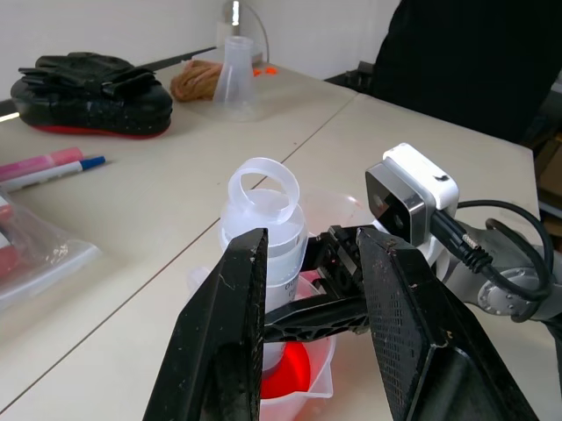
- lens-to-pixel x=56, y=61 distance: 52 cm
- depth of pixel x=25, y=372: 25 cm
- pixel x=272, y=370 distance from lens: 25 cm
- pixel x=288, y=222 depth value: 16 cm
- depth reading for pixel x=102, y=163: 46 cm
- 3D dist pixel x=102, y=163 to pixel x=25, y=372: 28 cm
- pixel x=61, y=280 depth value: 32 cm
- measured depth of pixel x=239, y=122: 61 cm
